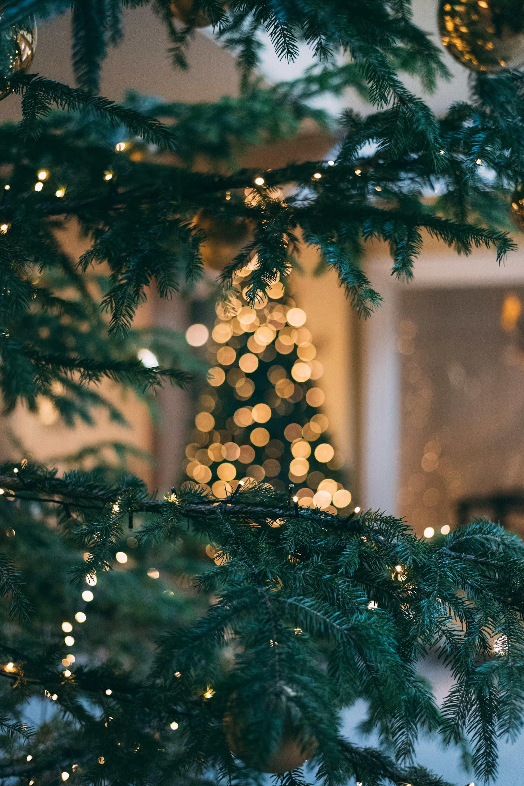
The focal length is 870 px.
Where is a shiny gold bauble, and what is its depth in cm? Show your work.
Location: (277, 757)
Edge pixels: (226, 736), (311, 755)
Apparent size = √((311 − 226)² + (755 − 736)²) = 87 px
Actual size ≈ 7.5 cm
Depth = focal length × actual size / apparent size = 870 × 7.5 / 87 = 75.0 cm
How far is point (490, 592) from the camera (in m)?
0.842
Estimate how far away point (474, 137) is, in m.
0.882
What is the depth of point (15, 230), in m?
0.920
